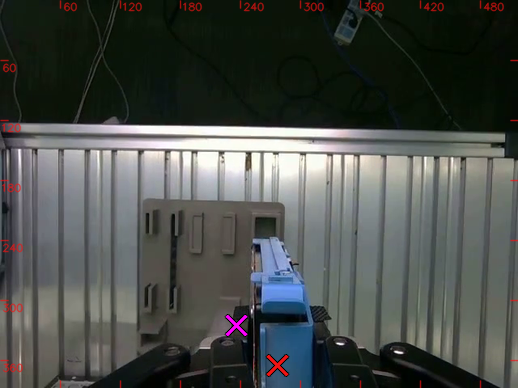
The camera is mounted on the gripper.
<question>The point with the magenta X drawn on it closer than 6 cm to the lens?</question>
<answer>No</answer>
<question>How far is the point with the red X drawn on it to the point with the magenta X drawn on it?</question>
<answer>2.3 cm</answer>
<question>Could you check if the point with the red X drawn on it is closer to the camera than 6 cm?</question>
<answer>No</answer>
